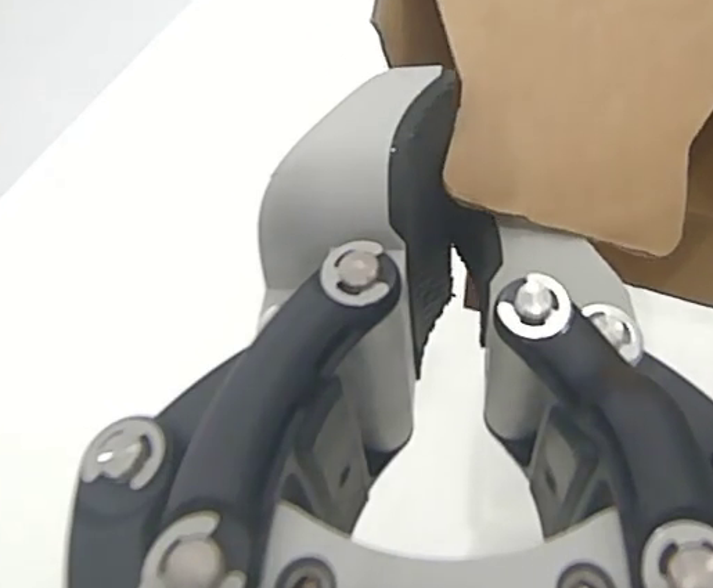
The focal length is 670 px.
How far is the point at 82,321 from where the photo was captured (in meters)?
0.439

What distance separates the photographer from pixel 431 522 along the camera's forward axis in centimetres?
34.9

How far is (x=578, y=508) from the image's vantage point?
0.085 meters

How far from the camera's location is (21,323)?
1.463 ft

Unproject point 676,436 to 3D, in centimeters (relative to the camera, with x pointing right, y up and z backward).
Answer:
(3.5, -1.6, -7.5)

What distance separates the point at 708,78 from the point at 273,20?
483mm

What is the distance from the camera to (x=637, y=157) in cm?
11.1

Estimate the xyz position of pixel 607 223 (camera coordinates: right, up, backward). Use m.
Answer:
(0.042, 0.011, -0.108)

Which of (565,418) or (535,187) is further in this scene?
(535,187)

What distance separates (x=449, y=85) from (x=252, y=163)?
37.8 centimetres

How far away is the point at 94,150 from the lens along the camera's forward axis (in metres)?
0.503

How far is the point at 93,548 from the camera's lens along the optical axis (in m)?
0.079

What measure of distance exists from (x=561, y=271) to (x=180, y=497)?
0.193ft

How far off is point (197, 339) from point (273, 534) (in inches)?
13.93

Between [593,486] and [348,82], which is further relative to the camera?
[348,82]

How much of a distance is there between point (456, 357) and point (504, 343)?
0.971 feet

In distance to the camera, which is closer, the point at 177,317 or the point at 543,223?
the point at 543,223

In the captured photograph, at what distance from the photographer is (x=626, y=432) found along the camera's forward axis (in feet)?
0.248

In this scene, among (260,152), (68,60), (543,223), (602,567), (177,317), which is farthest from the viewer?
(68,60)

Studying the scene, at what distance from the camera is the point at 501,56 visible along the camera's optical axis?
4.49 inches

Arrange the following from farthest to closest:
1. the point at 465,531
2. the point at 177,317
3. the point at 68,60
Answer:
the point at 68,60 → the point at 177,317 → the point at 465,531

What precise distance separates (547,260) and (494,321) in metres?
0.017

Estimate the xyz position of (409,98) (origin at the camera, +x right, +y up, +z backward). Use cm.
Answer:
(0.8, 3.1, -10.5)
